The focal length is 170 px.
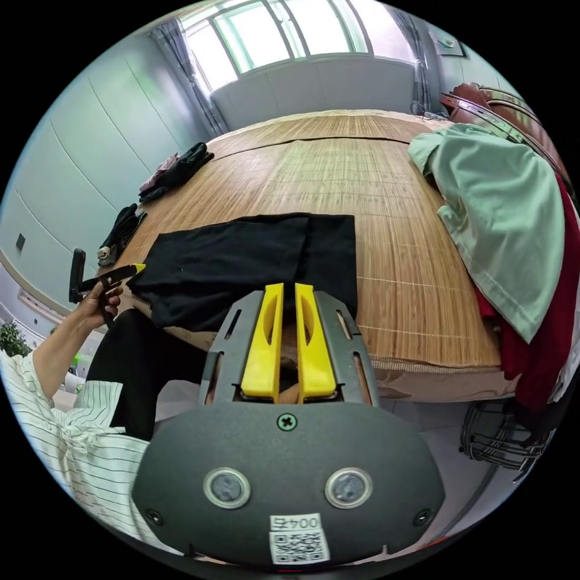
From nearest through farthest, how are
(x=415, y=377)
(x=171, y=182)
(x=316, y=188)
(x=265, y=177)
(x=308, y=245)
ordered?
1. (x=415, y=377)
2. (x=308, y=245)
3. (x=316, y=188)
4. (x=265, y=177)
5. (x=171, y=182)

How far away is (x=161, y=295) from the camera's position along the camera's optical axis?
0.398m

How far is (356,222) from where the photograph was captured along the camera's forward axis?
361 millimetres

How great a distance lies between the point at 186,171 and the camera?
836 millimetres

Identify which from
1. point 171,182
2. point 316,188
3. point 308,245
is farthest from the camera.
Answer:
point 171,182

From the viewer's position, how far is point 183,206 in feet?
2.217

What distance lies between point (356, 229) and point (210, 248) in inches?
14.51

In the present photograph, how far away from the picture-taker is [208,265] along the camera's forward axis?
1.253 ft

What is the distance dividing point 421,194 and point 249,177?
644 mm

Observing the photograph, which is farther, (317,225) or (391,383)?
(317,225)

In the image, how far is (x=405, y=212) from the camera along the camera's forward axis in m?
0.339

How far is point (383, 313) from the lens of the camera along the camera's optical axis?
0.260m

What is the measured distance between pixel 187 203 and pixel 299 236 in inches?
28.09

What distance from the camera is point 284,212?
438mm

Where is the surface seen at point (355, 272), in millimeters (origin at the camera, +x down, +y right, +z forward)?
(-39, 116, 276)

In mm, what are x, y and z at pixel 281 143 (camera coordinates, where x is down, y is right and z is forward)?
(-878, -37, 745)

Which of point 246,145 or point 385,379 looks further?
point 246,145

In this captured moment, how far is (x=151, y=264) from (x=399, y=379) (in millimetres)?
781

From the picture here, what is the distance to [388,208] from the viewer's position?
1.177 ft

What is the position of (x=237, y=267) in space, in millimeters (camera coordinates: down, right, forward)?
(-60, -107, 349)

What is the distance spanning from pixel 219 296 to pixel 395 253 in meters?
0.371

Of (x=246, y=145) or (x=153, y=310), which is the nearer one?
(x=153, y=310)

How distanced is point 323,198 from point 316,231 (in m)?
0.174
